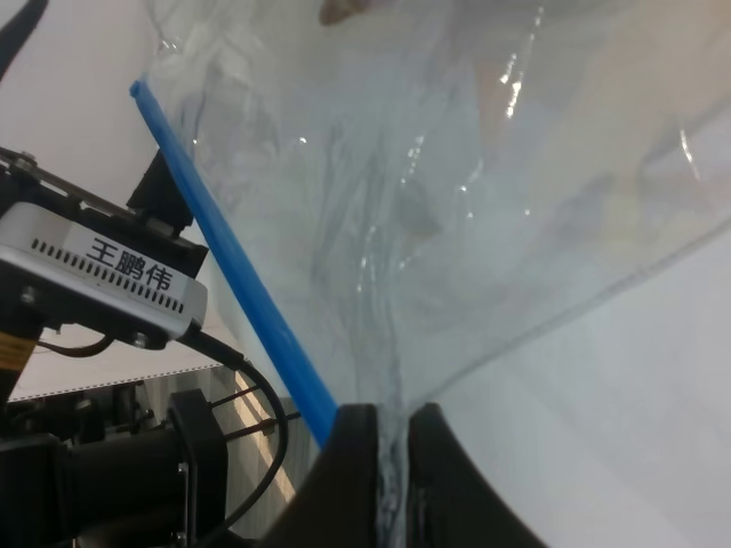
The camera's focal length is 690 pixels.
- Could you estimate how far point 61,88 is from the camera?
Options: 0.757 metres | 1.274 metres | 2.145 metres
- 0.757 metres
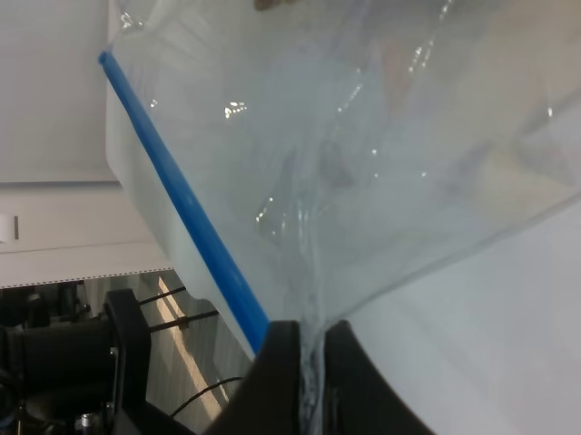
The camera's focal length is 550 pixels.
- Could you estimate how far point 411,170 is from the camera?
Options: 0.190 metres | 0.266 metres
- 0.266 metres
